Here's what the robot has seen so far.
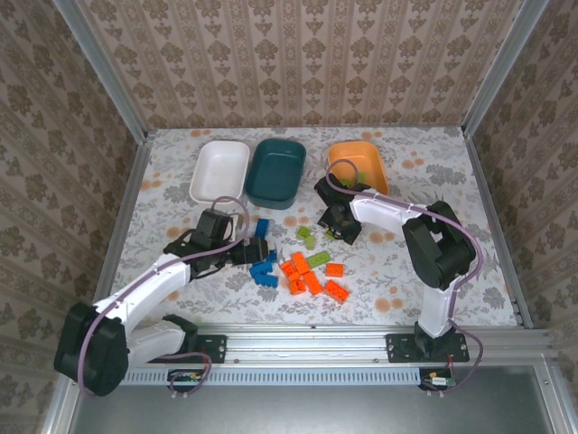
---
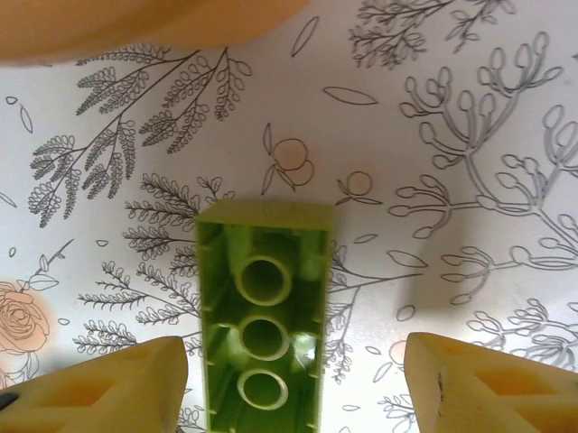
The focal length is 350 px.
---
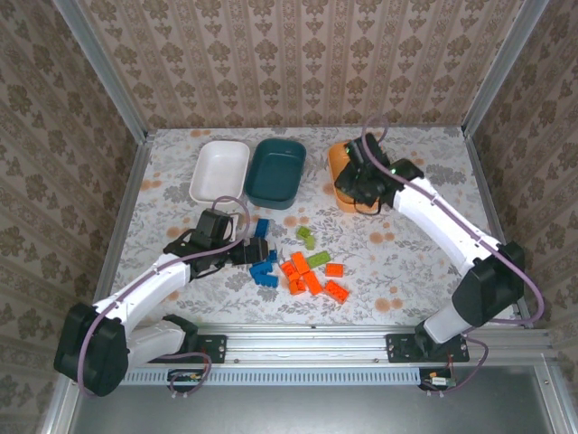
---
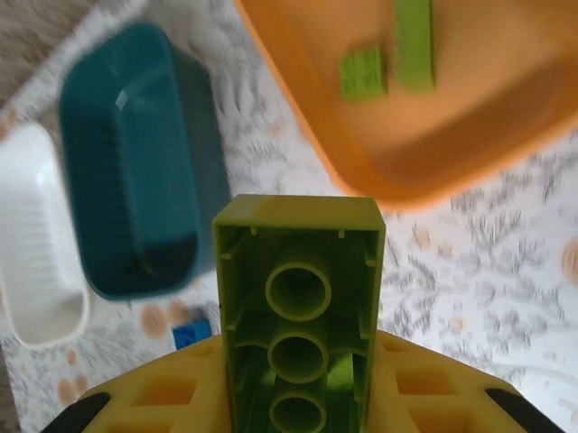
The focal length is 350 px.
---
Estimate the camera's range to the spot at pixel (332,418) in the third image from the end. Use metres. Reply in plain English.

0.119 meters from the camera.

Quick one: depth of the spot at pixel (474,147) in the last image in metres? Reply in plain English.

About 0.245 meters from the camera.

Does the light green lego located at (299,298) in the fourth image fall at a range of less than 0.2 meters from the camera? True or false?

True.

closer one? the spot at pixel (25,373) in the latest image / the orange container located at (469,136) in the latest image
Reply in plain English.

The orange container located at (469,136) in the latest image.

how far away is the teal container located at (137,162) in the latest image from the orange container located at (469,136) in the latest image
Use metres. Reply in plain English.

About 0.338 meters apart.

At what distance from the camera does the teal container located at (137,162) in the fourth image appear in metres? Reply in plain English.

That's 0.399 meters.

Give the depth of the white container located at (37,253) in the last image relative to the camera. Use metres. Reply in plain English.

Around 0.462 meters.

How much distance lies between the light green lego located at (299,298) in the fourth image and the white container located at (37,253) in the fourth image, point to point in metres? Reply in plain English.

0.516 meters or so.

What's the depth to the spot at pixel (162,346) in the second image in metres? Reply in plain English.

0.082 meters from the camera.

